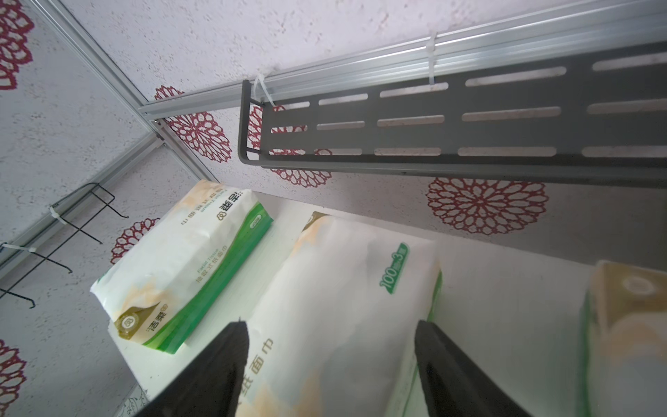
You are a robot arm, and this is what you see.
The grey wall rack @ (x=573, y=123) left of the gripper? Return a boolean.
False

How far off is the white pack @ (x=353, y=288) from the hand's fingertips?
roughly 2.8cm

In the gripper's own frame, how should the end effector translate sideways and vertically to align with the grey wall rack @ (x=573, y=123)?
Shift 20.1cm to the right and 5.7cm up.

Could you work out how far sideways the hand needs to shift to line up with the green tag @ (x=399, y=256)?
Roughly 3.6cm to the right.

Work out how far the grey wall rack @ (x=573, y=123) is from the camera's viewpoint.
Its depth is about 19.4cm.

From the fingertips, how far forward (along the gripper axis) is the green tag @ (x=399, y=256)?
Roughly 3.6cm.

